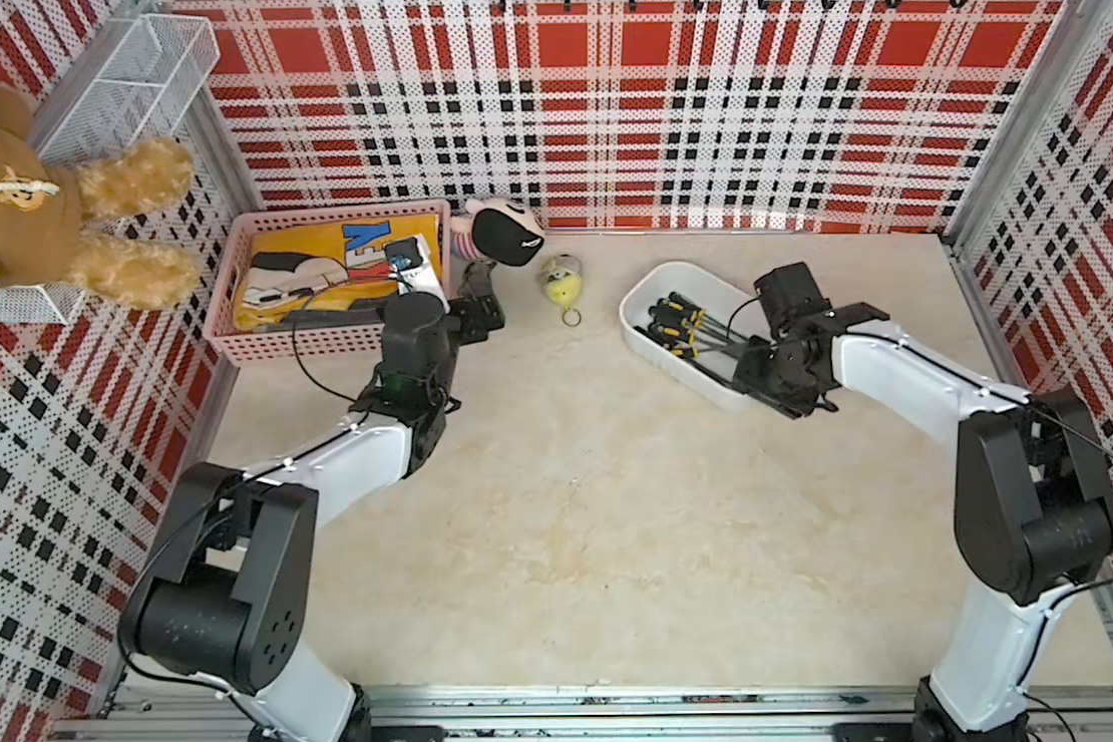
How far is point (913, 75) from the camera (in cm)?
105.6
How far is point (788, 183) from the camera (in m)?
1.232
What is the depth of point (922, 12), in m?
0.980
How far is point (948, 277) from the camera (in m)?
1.196
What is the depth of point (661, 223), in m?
1.284
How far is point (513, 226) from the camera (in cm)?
108.4
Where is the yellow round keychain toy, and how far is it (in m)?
(561, 280), 1.117 m
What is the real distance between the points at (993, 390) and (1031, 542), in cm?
11.2
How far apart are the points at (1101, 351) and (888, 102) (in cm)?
44.5
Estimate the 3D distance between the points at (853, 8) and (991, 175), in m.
0.382
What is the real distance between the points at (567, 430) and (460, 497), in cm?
16.7
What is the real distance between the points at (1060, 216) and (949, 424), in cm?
65.2
